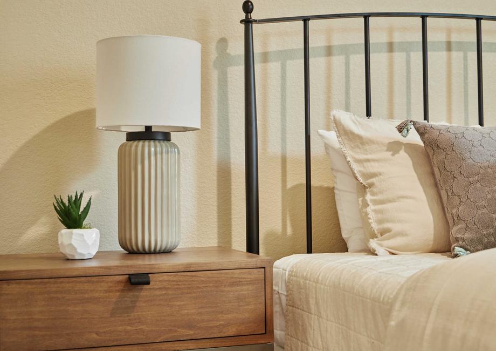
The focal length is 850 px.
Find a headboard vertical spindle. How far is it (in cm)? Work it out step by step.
Position in the image: (308, 131)
Endpoints: (306, 19), (309, 252)
Apparent size = sqrt((309 - 306)^2 + (252 - 19)^2) = 233 px
Real size ≈ 69.1 cm
Distance = focal length * real size / apparent size = 850 * 69.1 / 233 = 252.1 cm
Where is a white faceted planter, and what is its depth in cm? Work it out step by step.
Position in the image: (79, 243)
Endpoints: (59, 243), (99, 242)
Apparent size = sqrt((99 - 59)^2 + (243 - 242)^2) = 40 px
Real size ≈ 9.8 cm
Distance = focal length * real size / apparent size = 850 * 9.8 / 40 = 208.2 cm
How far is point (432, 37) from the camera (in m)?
2.759
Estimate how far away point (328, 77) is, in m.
2.646
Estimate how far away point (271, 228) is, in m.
2.578
